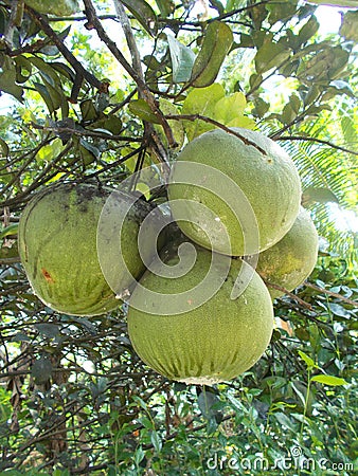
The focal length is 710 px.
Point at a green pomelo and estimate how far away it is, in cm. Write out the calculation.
Pixel: (201, 326)
Endpoints: (128, 327), (272, 322)
Span in pixels = √((272 − 128)² + (327 − 322)²) = 144 px
Real span ≈ 15.7 cm
Distance from the camera = focal length × real span / span in pixels = 710 × 15.7 / 144 = 77.4 cm
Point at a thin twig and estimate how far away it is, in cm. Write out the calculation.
Pixel: (217, 125)
Endpoints: (165, 115), (266, 152)
Span in pixels = √((266 − 165)² + (152 − 115)²) = 108 px
Real span ≈ 11.3 cm
Distance from the camera = focal length × real span / span in pixels = 710 × 11.3 / 108 = 74.3 cm
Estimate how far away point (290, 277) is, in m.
0.863
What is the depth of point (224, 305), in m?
0.762
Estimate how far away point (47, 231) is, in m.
0.792
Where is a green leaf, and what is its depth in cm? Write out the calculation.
Pixel: (212, 54)
Endpoints: (198, 87), (224, 23)
Span in pixels = √((224 − 198)² + (87 − 23)²) = 69 px
Real span ≈ 8.0 cm
Distance from the camera = focal length × real span / span in pixels = 710 × 8.0 / 69 = 82.3 cm
